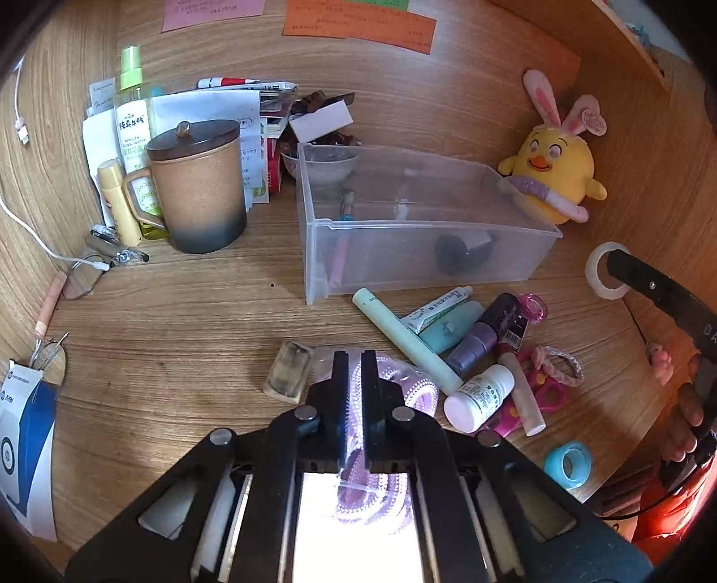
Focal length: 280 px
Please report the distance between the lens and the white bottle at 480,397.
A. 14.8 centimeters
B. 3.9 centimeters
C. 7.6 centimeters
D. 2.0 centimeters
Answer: A.
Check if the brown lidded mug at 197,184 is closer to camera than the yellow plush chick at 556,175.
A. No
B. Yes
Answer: B.
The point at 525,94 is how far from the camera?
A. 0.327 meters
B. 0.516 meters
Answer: A.
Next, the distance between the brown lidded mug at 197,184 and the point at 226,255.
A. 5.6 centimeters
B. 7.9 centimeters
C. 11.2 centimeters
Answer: B.
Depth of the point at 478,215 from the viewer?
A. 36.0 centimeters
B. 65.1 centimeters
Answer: A.
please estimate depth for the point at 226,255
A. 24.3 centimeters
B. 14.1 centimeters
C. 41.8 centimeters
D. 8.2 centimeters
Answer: A.
